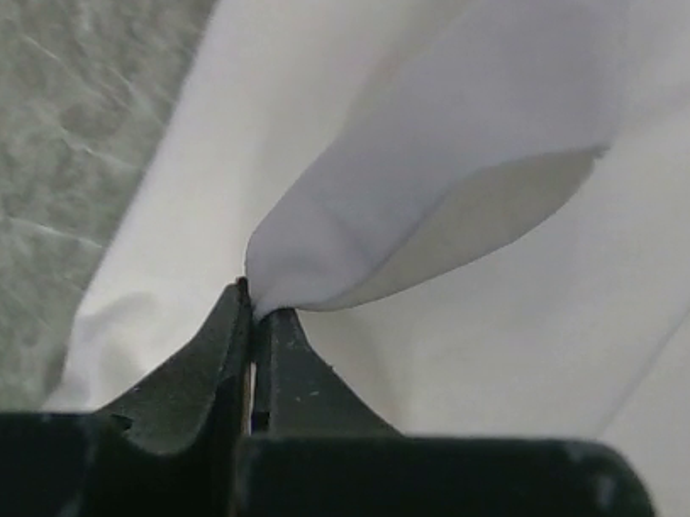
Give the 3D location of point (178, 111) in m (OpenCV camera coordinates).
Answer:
(-0.053, -0.047, 0.206)

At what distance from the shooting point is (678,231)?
198 millimetres

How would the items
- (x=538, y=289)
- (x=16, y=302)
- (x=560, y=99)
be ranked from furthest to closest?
(x=16, y=302) > (x=538, y=289) > (x=560, y=99)

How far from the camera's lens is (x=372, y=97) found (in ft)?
0.653

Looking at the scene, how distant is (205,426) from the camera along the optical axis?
7.4 centimetres

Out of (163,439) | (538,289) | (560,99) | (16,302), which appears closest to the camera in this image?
(163,439)

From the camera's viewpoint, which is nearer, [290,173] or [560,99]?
[560,99]

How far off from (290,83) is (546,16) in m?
0.075

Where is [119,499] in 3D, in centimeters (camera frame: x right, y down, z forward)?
(-1.4, 1.5, 4.2)

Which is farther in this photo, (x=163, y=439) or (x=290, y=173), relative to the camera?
(x=290, y=173)

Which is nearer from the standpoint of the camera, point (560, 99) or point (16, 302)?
point (560, 99)

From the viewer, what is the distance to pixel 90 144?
21.3 centimetres

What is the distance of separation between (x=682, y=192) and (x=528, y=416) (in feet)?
0.273

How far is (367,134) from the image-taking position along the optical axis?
0.197m

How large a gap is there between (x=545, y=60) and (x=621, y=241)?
58 mm

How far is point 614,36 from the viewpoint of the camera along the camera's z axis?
0.590ft

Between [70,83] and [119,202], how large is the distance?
1.65 inches

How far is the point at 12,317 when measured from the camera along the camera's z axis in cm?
23.9

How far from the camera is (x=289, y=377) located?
94mm

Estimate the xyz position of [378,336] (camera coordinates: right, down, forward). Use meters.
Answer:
(0.011, 0.025, 0.219)

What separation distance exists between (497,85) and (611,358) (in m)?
0.092

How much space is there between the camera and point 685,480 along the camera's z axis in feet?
0.746

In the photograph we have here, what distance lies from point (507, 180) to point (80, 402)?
0.552 feet
